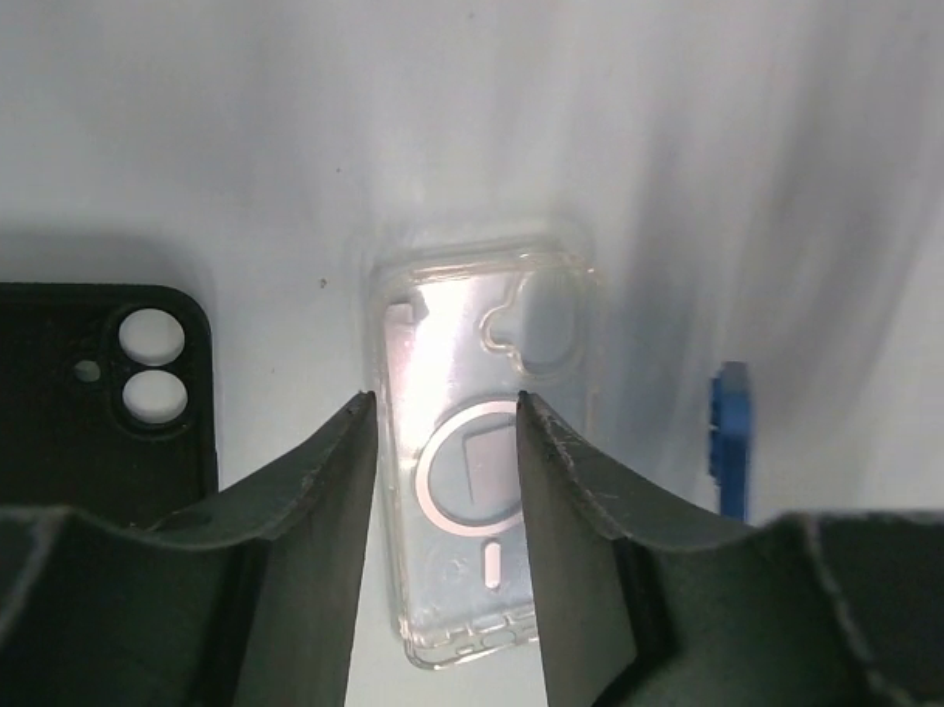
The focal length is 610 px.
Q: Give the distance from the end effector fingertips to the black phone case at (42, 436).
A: 0.108 m
